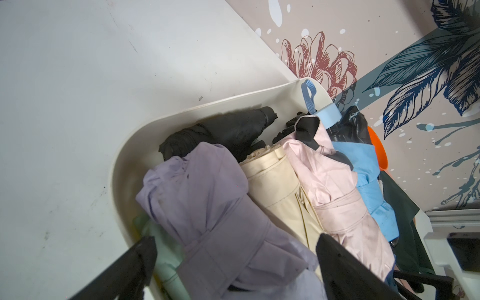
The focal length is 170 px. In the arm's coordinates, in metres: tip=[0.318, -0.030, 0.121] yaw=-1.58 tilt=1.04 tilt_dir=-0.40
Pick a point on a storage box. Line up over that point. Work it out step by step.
Storage box: at (181, 114)
Where the gripper would land: (224, 241)
Offset right in the image ≈ -0.033 m
Offset up in the image ≈ 0.090 m
Image right, in the arm's axes = (cos(yaw), sin(yaw)) = (cos(-1.58), sin(-1.58)) = (-0.009, -1.000)
Image up, in the arm's axes = (-sin(yaw), cos(yaw)) = (1.000, -0.009)
Move = offset right × image right + offset up × image up = -0.033 × (-0.009, -1.000) + 0.090 × (1.000, -0.009) = (0.090, 0.032) m
Target = tip + move = (0.318, -0.030) + (0.090, 0.032) = (0.408, 0.002) m
Length of the move = √(0.090² + 0.032²) = 0.096 m
Already lined up (within 0.02 m)? 0.096 ≥ 0.02, so no
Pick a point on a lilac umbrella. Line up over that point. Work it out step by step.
Lilac umbrella: at (208, 208)
Where the gripper would land: (224, 241)
Offset right in the image ≈ -0.012 m
Offset up in the image ≈ 0.018 m
Image right, in the arm's axes = (cos(yaw), sin(yaw)) = (cos(-1.58), sin(-1.58)) = (-0.009, -1.000)
Image up, in the arm's axes = (-sin(yaw), cos(yaw)) = (1.000, -0.009)
Move = offset right × image right + offset up × image up = -0.012 × (-0.009, -1.000) + 0.018 × (1.000, -0.009) = (0.018, 0.012) m
Target = tip + move = (0.318, -0.030) + (0.018, 0.012) = (0.336, -0.018) m
Length of the move = √(0.018² + 0.012²) = 0.022 m
Already lined up (within 0.02 m)? 0.022 ≥ 0.02, so no
